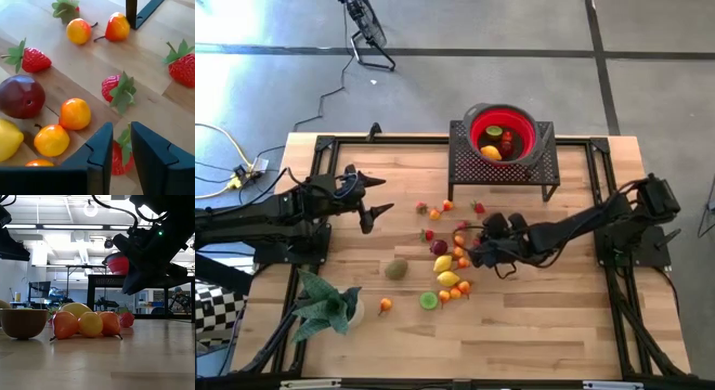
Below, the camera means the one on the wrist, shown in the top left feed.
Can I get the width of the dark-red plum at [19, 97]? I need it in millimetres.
about 45 mm

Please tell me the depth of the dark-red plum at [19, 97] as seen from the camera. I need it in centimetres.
about 17.0 cm

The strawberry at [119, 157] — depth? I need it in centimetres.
about 14.5 cm

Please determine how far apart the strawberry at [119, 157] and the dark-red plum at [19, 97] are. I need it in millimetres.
about 111 mm

